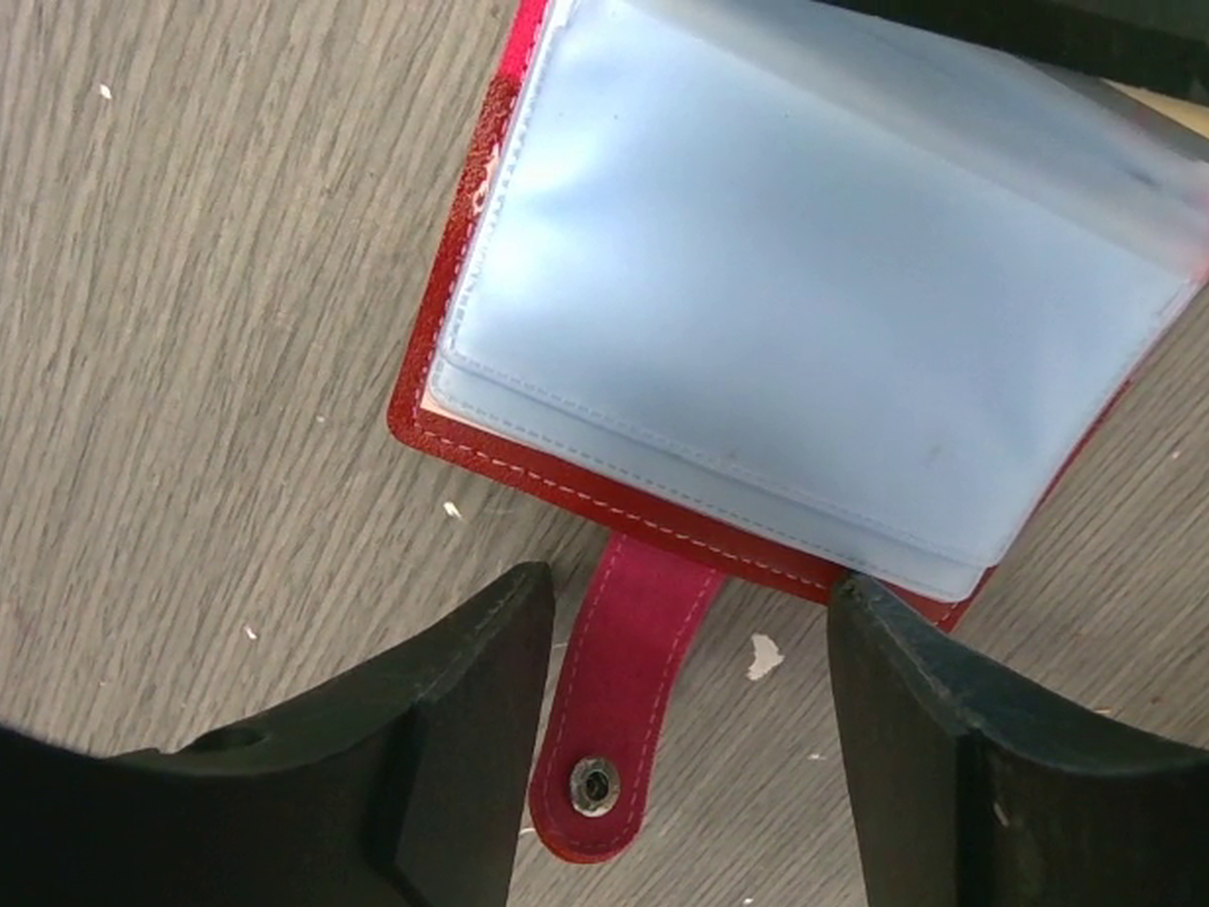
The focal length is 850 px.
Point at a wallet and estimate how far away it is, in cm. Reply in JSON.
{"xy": [829, 250], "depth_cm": 11.6}
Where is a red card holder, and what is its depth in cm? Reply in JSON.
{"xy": [678, 548], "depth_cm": 13.7}
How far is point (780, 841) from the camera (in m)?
0.18
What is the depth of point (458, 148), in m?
0.12
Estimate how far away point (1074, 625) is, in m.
0.16
